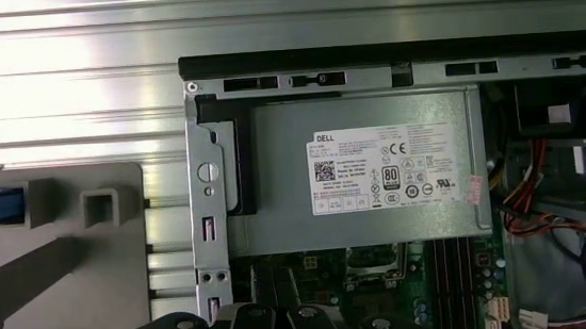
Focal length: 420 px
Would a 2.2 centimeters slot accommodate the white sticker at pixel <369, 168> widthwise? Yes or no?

No

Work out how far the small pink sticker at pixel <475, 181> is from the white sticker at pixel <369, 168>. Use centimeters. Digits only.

5.7

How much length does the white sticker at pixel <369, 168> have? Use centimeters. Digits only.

7.7

